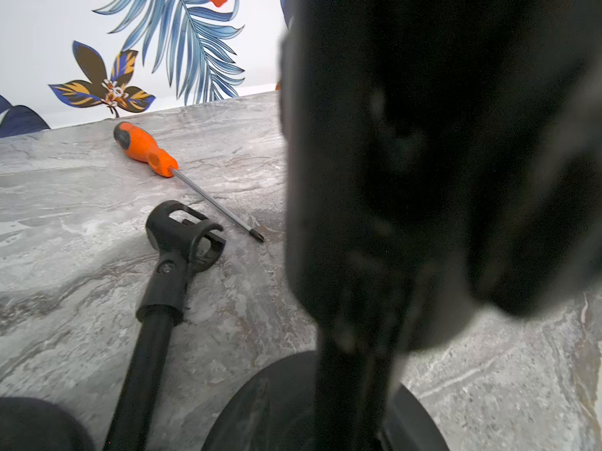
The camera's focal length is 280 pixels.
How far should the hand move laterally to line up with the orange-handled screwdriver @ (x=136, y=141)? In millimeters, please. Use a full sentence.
The TCP must translate sideways to align with the orange-handled screwdriver @ (x=136, y=141), by 198 mm left.

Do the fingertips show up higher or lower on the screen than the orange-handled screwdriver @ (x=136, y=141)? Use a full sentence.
The fingertips are lower in the picture.

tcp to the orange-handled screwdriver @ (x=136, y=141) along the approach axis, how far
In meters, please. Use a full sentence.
Along the gripper's pointing direction, the orange-handled screwdriver @ (x=136, y=141) lies ahead of the fingertips by 0.254 m.

